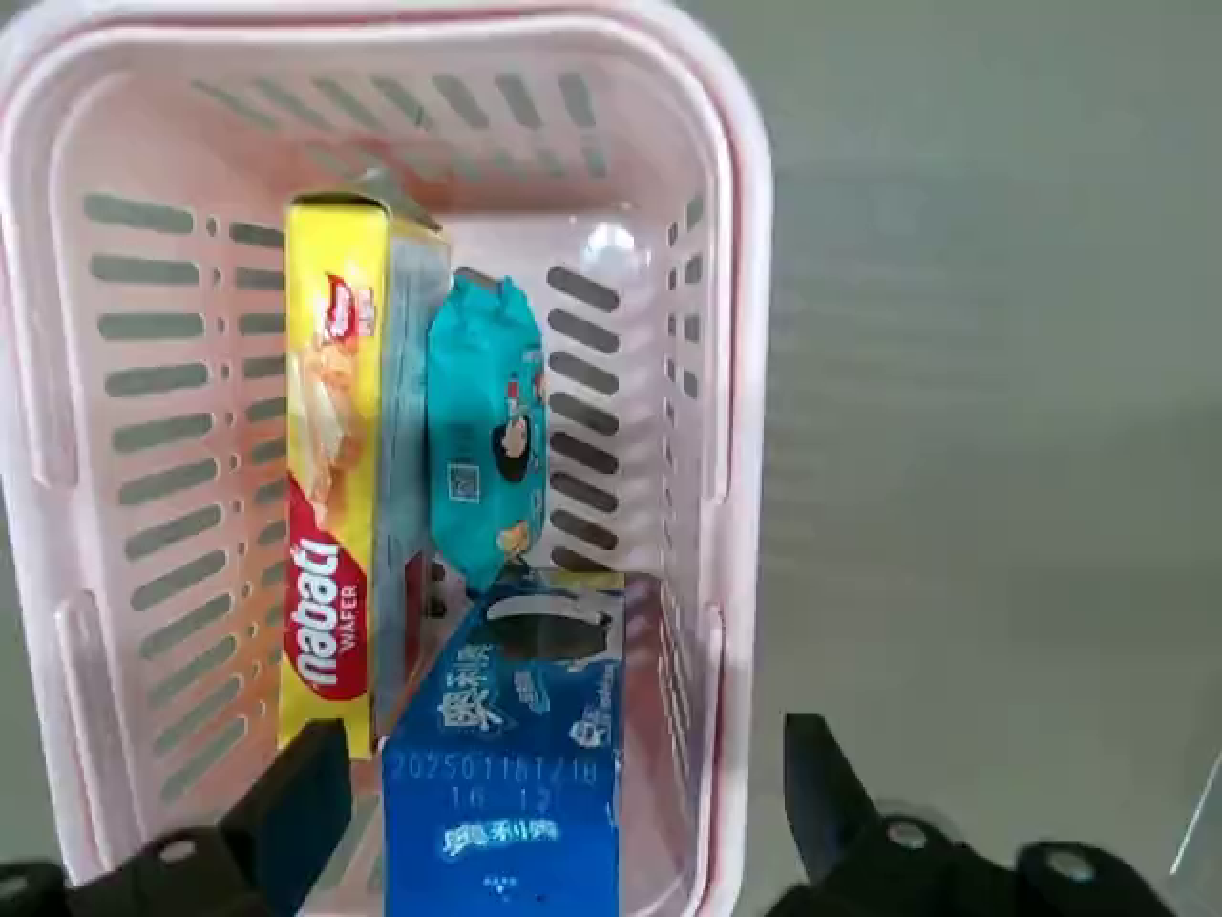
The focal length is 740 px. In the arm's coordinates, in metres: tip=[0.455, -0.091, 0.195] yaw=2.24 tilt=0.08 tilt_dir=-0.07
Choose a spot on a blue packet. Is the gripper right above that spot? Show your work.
Blue packet: at (506, 765)
Where the gripper would land: (617, 510)
Offset right in the picture ≈ -0.018 m
Offset up in the picture ≈ -0.021 m
Picture right, in the arm's axes = (cos(yaw), sin(yaw)) = (cos(2.24), sin(2.24)) = (-0.620, 0.784)
Picture up, in the arm's axes = (-sin(yaw), cos(yaw)) = (-0.784, -0.620)
Move = offset right * picture right + offset up * picture up = -0.018 * (-0.620, 0.784) + (-0.021) * (-0.784, -0.620) = (0.028, -0.001) m
Target = tip + move = (0.455, -0.091) + (0.028, -0.001) = (0.483, -0.092) m
Distance to move = sqrt(0.028^2 + (-0.001)^2) = 0.028 m
Lined up (within 0.02 m)? 0.028 >= 0.02, so no
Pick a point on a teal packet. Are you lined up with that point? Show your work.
Teal packet: at (487, 449)
Where the gripper would land: (617, 510)
Offset right in the picture ≈ -0.048 m
Offset up in the picture ≈ 0.036 m
Picture right, in the arm's axes = (cos(yaw), sin(yaw)) = (cos(2.24), sin(2.24)) = (-0.620, 0.784)
Picture up, in the arm's axes = (-sin(yaw), cos(yaw)) = (-0.784, -0.620)
Move = offset right * picture right + offset up * picture up = -0.048 * (-0.620, 0.784) + 0.036 * (-0.784, -0.620) = (0.002, -0.060) m
Target = tip + move = (0.455, -0.091) + (0.002, -0.060) = (0.457, -0.151) m
Distance to move = sqrt(0.002^2 + (-0.060)^2) = 0.060 m
Lined up (within 0.02 m)? 0.060 >= 0.02, so no
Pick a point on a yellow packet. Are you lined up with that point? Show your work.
Yellow packet: at (335, 516)
Where the gripper would land: (617, 510)
Offset right in the picture ≈ -0.090 m
Offset up in the picture ≈ 0.020 m
Picture right, in the arm's axes = (cos(yaw), sin(yaw)) = (cos(2.24), sin(2.24)) = (-0.620, 0.784)
Picture up, in the arm's axes = (-sin(yaw), cos(yaw)) = (-0.784, -0.620)
Move = offset right * picture right + offset up * picture up = -0.090 * (-0.620, 0.784) + 0.020 * (-0.784, -0.620) = (0.040, -0.083) m
Target = tip + move = (0.455, -0.091) + (0.040, -0.083) = (0.495, -0.174) m
Distance to move = sqrt(0.040^2 + (-0.083)^2) = 0.092 m
Lined up (within 0.02 m)? 0.092 >= 0.02, so no
